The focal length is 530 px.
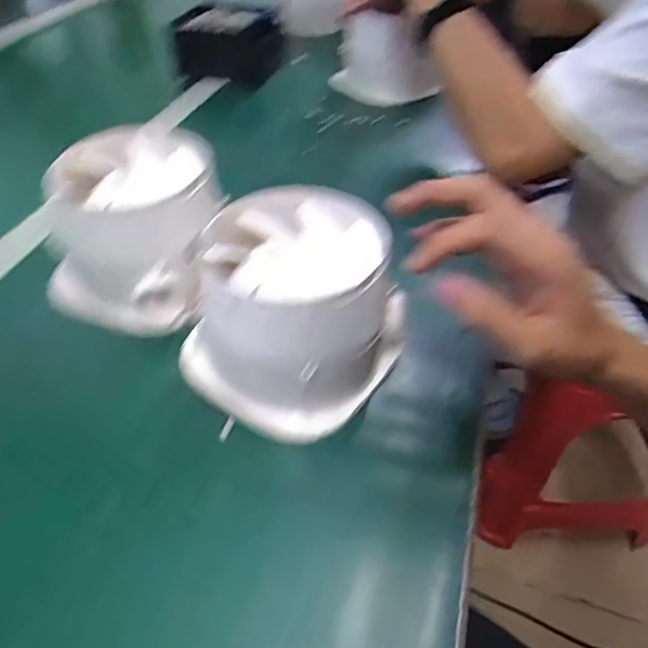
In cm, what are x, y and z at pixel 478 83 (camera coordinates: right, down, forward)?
(14.5, -22.7, 50.5)

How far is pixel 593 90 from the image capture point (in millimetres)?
461

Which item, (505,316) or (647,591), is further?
(647,591)

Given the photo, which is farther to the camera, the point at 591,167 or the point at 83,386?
the point at 591,167

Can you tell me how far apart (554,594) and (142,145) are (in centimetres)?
99.4

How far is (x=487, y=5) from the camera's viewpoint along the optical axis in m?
0.670

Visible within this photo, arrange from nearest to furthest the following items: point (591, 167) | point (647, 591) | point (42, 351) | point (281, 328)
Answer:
point (281, 328) → point (42, 351) → point (591, 167) → point (647, 591)

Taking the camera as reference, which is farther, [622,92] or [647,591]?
[647,591]

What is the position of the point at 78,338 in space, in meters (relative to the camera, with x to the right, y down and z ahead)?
(-0.192, 0.011, 0.409)

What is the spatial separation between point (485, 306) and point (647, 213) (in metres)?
0.384

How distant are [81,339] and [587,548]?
95.7 cm

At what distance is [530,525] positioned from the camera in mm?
990

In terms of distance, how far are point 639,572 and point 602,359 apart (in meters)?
0.859

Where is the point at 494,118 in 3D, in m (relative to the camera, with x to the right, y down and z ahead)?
(0.163, -0.198, 0.518)

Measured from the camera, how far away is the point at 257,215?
0.354 metres

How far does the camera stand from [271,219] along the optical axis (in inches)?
14.05

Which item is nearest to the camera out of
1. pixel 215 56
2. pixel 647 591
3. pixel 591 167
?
pixel 591 167

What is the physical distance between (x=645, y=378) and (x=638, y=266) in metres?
0.373

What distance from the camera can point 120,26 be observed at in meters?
1.618

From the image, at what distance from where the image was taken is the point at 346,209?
35.6 cm

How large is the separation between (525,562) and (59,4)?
5.865ft

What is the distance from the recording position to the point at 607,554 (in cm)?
98.1

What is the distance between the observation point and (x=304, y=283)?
348 millimetres
